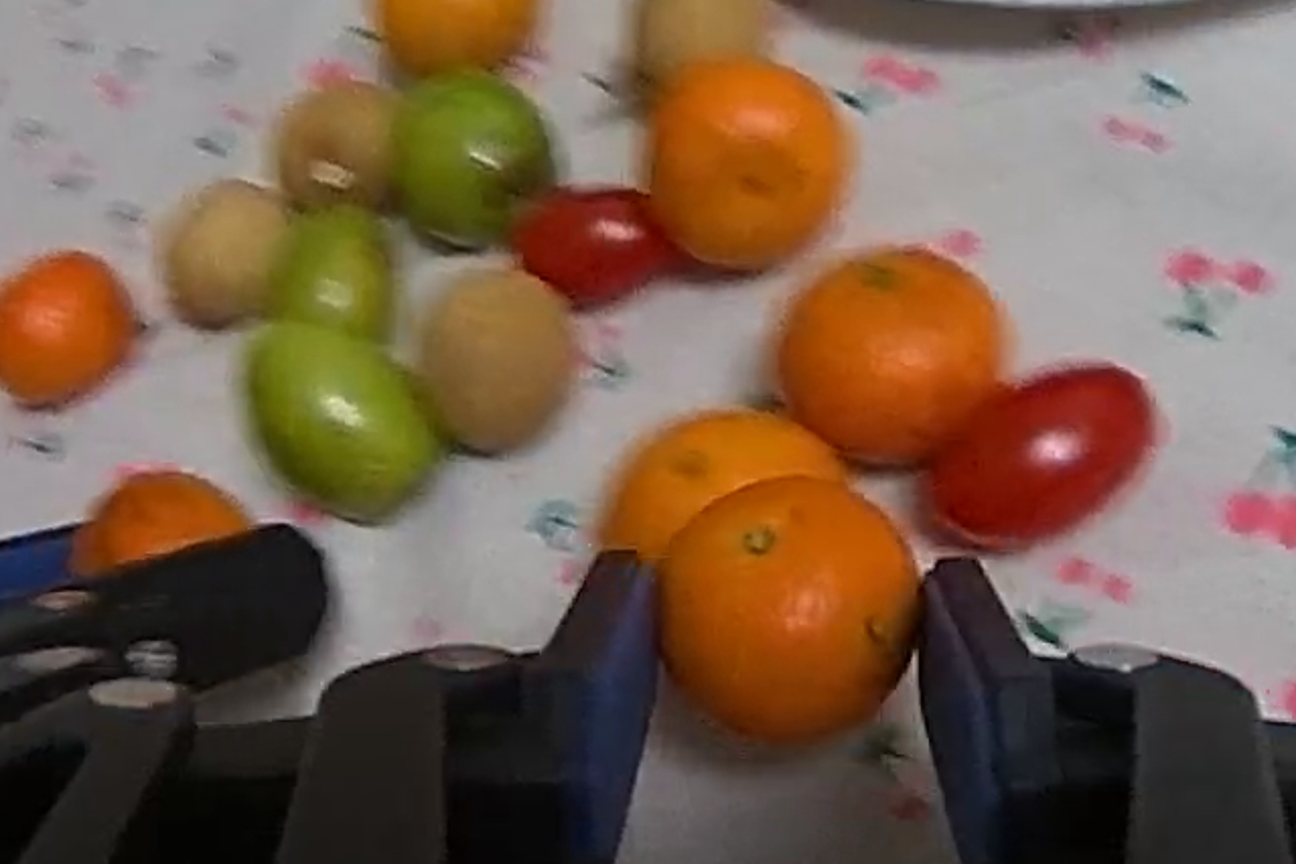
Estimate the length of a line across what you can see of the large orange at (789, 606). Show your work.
Actual size ≈ 2.6 cm
Edge pixels: (789, 477), (789, 741)
Size in the image = 741 - 477 = 264 px
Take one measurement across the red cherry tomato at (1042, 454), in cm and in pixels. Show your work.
Actual size ≈ 2.0 cm
Edge pixels: (987, 399), (1098, 509)
Size in the image = √((1098 - 987)² + (509 - 399)²) = 156 px
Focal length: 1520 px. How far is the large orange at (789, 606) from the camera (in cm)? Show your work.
Depth = focal length × actual size / size in the image = 1520 × 2.6 / 264 = 15.0 cm
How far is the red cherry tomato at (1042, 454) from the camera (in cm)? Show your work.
Depth = focal length × actual size / size in the image = 1520 × 2.0 / 156 = 19.5 cm
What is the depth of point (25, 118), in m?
0.360
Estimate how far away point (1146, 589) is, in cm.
18.7
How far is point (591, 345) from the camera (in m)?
0.247
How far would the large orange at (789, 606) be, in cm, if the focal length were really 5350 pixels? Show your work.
Depth = focal length × actual size / size in the image = 5350 × 2.6 / 264 = 52.7 cm
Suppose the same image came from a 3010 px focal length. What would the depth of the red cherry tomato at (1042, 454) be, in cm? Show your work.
Depth = focal length × actual size / size in the image = 3010 × 2.0 / 156 = 38.6 cm
